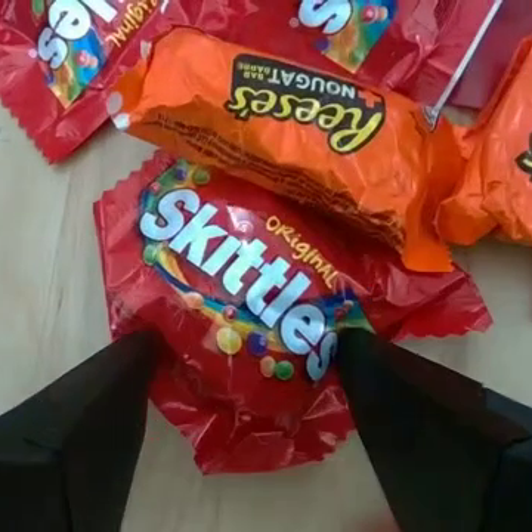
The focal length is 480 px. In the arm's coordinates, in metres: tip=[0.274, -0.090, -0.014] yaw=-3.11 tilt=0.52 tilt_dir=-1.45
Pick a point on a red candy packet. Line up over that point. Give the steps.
Red candy packet: pixel (238, 272)
Going straight down, the gripper lands at: (252, 355)
Gap right in the image ≈ -0.003 m
Gap up in the image ≈ 0.017 m
Image right, in the arm's axes = (cos(yaw), sin(yaw)) = (cos(-3.11), sin(-3.11)) = (-1.000, -0.032)
Image up, in the arm's axes = (-sin(yaw), cos(yaw)) = (0.032, -1.000)
Move = gap right × image right + gap up × image up = -0.003 × (-1.000, -0.032) + 0.017 × (0.032, -1.000) = (0.004, -0.017) m
Goal = tip + move = (0.274, -0.090) + (0.004, -0.017) = (0.278, -0.107) m
Distance to move = √(0.004² + (-0.017)²) = 0.017 m
Lined up before moving (within 0.02 m)? 0.017 < 0.02, so yes
